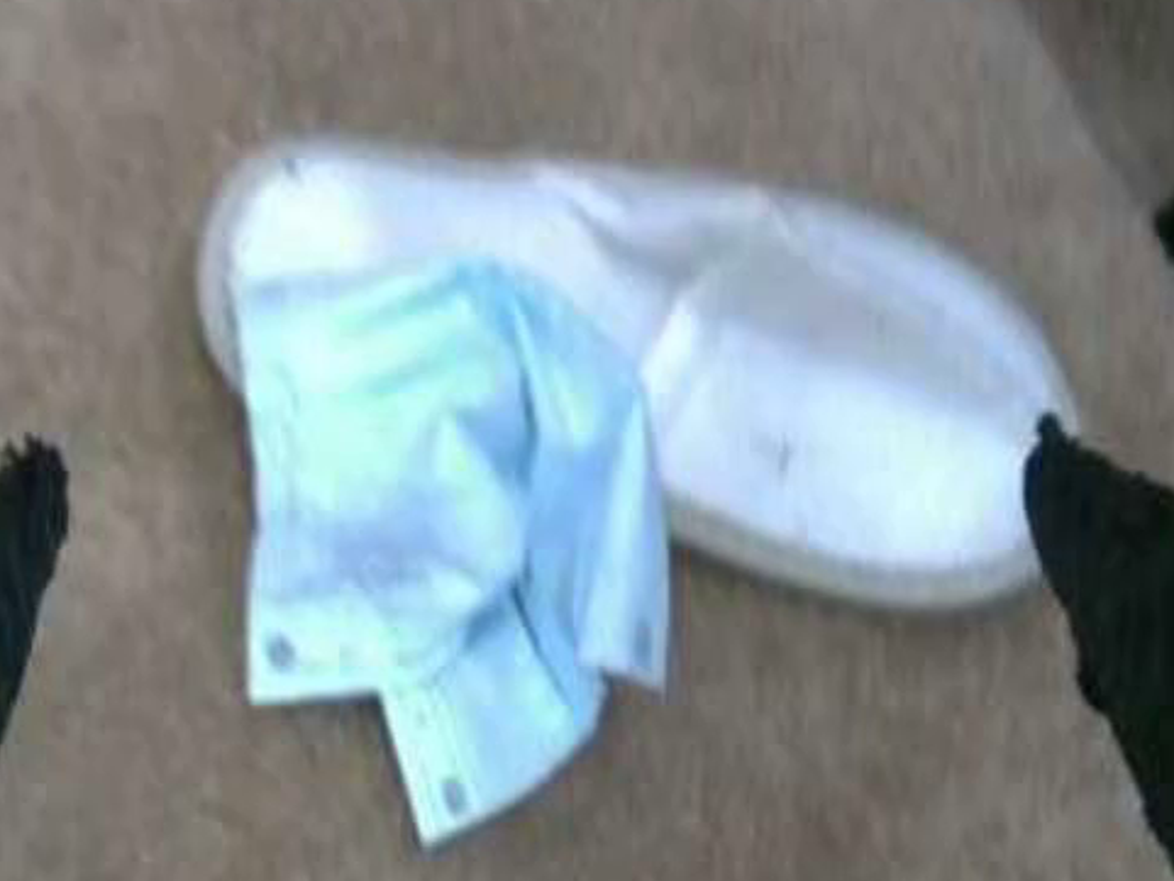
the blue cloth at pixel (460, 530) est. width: 104 millimeters
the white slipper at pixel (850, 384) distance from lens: 351 millimeters
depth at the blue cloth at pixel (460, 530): 302 millimeters
